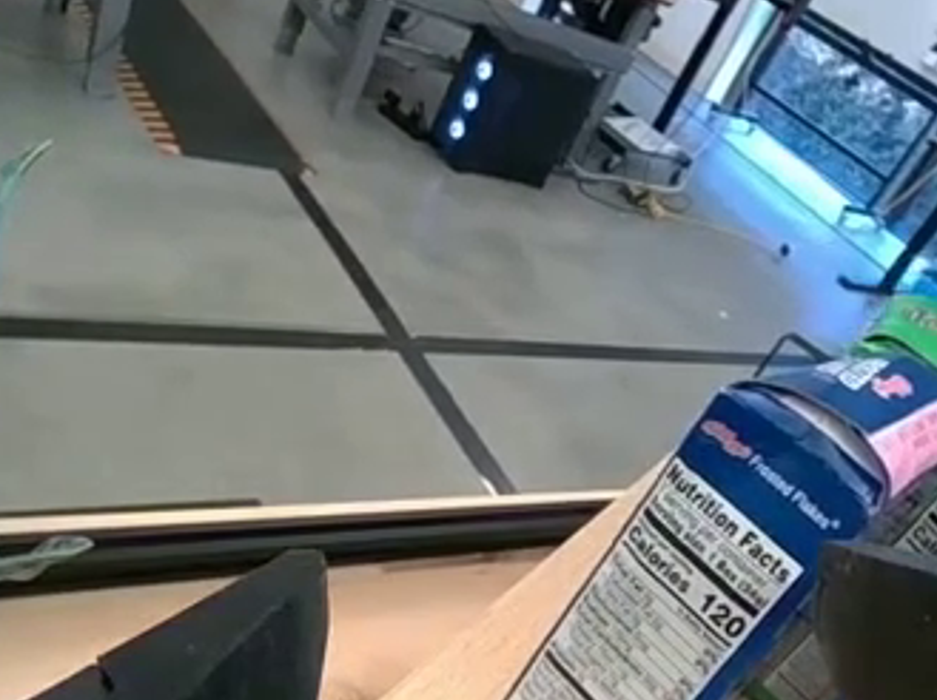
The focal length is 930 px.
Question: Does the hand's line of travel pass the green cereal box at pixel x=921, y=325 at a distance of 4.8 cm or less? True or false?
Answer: False

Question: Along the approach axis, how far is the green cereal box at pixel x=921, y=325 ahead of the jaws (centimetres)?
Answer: 16.7

